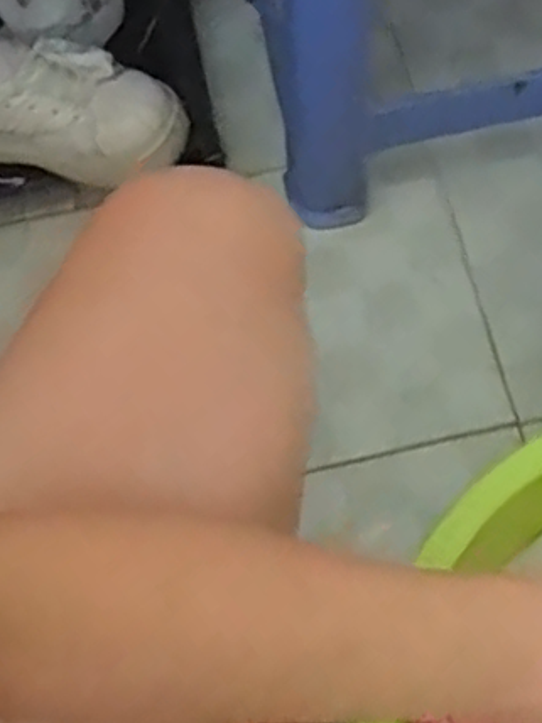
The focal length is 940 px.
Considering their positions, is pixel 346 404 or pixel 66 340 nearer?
pixel 66 340

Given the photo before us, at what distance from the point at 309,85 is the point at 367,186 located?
0.441 ft

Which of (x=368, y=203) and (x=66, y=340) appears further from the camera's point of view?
(x=368, y=203)

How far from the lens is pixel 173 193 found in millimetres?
434

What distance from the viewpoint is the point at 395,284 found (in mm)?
831

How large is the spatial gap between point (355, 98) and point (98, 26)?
0.28 m

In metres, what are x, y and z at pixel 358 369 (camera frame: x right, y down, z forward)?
(0.075, 0.004, 0.804)

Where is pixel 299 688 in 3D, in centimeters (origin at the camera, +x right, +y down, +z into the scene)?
(1.2, 12.1, 38.1)

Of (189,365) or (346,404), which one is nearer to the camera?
(189,365)

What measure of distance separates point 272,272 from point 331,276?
397 mm

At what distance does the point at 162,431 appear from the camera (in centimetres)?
43.2

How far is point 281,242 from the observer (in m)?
0.45

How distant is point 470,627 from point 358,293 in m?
0.47

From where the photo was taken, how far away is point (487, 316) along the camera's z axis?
81.5 centimetres

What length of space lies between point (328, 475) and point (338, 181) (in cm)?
24.6

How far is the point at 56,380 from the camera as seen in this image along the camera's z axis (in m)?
0.43

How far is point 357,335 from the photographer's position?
0.82 m

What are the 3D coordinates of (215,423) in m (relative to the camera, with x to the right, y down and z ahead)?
(-0.024, 0.026, 0.436)

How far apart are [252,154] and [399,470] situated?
33.5 centimetres

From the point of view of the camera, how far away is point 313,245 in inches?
33.42

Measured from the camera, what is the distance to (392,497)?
777 mm
